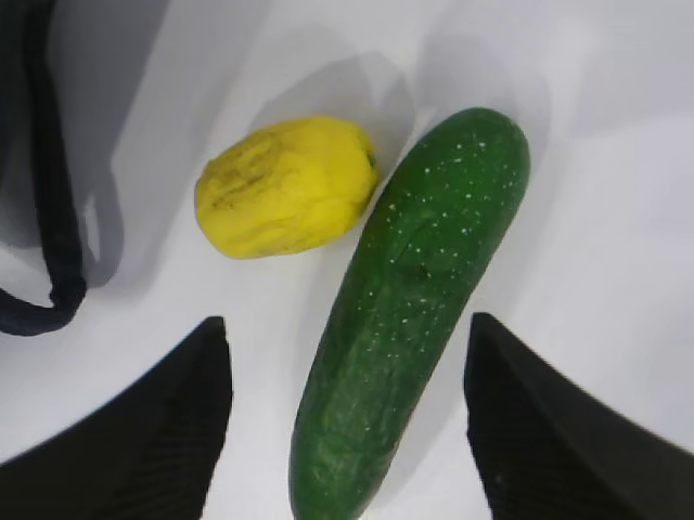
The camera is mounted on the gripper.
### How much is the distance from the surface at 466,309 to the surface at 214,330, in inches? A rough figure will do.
About 5 inches.

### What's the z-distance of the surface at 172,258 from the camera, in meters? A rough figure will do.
Roughly 0.30 meters.

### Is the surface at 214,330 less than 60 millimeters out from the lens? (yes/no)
no

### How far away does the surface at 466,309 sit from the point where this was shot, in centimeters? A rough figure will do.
Depth: 22 centimeters.

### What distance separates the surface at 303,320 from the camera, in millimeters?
The camera is 261 millimeters from the surface at 303,320.

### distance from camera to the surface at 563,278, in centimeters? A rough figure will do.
21 centimeters.

